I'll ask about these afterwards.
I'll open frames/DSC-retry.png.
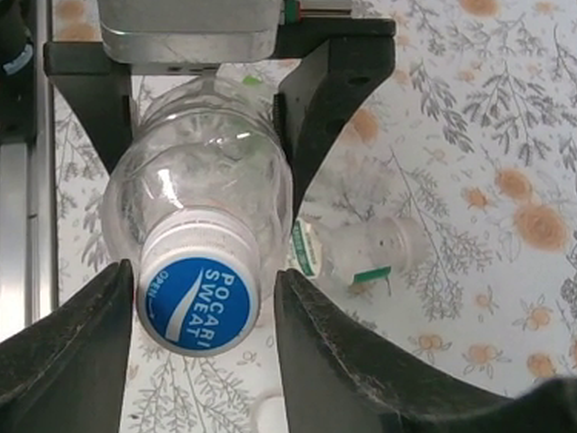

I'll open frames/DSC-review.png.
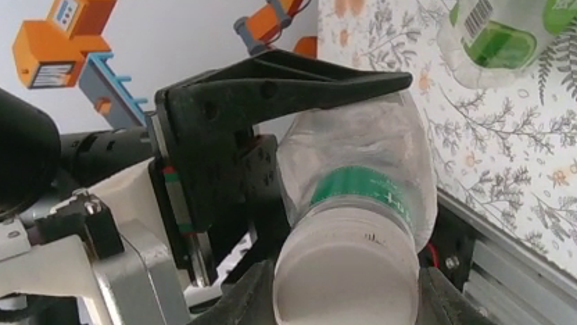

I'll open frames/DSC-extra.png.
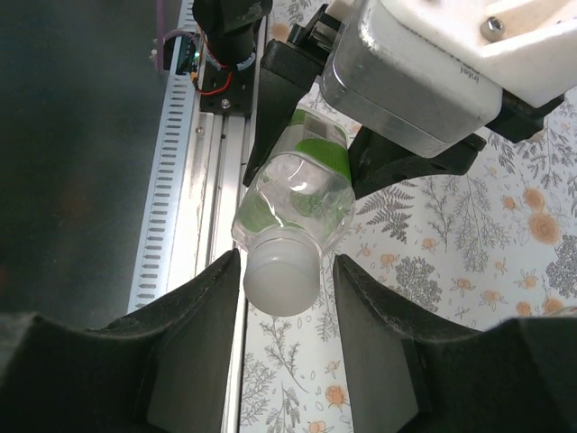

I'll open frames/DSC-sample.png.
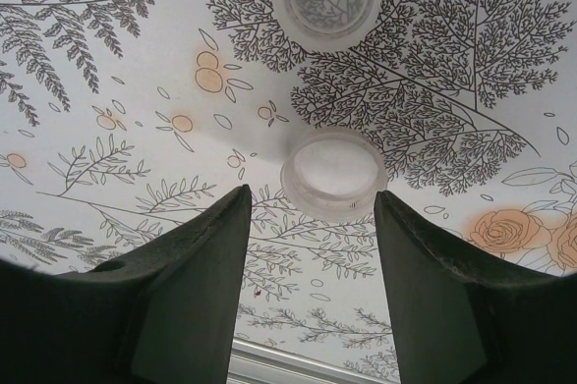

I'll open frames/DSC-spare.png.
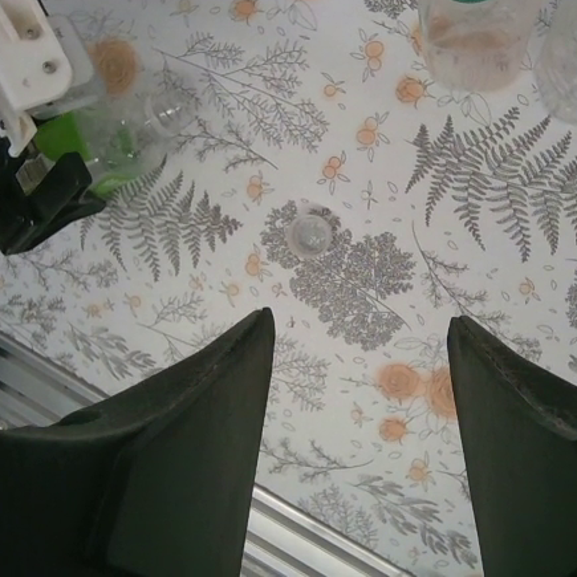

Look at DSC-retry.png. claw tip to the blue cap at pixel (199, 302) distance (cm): 1.1
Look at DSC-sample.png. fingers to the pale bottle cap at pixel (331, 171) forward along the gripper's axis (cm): 1.6
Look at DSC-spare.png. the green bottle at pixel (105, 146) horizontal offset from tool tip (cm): left: 18.7
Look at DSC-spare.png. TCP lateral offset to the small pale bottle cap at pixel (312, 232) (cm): left: 4.0
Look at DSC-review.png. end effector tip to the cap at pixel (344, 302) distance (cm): 1.3
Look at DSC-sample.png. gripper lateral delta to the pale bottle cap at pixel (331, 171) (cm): right: 0.8
